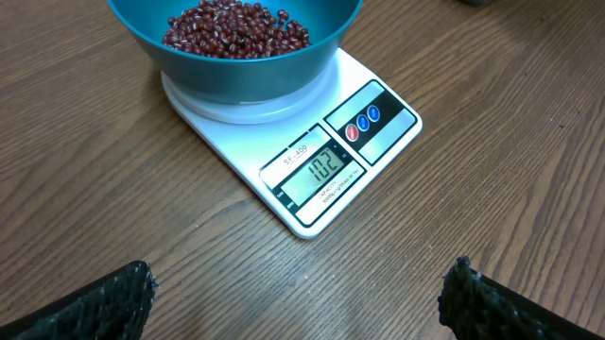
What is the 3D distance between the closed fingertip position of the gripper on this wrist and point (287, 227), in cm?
13.6

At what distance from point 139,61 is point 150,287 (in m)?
0.263

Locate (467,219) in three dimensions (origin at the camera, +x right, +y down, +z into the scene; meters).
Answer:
(0.132, 0.039, 0.246)

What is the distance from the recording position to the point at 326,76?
0.256 metres

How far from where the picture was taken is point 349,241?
0.754 feet

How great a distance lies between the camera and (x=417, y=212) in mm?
245

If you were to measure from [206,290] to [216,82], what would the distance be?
0.137 m

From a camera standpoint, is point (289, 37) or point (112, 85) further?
point (112, 85)

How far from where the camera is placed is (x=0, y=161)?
0.235 m

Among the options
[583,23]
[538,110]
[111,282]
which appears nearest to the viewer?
[111,282]

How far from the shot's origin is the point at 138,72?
0.933 feet

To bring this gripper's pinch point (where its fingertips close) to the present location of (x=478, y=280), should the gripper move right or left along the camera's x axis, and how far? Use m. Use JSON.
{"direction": "right", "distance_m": 0.048}

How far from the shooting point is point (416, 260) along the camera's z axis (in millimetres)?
228

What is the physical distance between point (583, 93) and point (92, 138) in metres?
0.479

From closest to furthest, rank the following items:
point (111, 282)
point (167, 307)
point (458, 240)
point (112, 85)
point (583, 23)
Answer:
point (111, 282)
point (167, 307)
point (458, 240)
point (112, 85)
point (583, 23)

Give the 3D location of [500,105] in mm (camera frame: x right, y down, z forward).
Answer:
(196, -66, 304)

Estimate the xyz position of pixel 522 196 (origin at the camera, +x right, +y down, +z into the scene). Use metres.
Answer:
(0.187, 0.022, 0.260)

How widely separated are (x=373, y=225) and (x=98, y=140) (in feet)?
0.764

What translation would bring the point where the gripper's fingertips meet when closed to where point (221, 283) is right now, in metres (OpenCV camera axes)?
(-0.055, 0.044, 0.114)

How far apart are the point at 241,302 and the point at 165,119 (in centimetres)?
16.5

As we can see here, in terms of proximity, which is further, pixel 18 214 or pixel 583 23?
pixel 583 23

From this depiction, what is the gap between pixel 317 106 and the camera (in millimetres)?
254

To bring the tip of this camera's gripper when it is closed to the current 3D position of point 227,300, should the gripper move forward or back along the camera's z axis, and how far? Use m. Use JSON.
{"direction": "forward", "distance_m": 0.110}

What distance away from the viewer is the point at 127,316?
82 millimetres

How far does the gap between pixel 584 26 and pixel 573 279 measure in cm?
32.4

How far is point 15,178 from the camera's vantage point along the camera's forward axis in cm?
23.0

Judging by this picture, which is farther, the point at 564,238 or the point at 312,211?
the point at 564,238
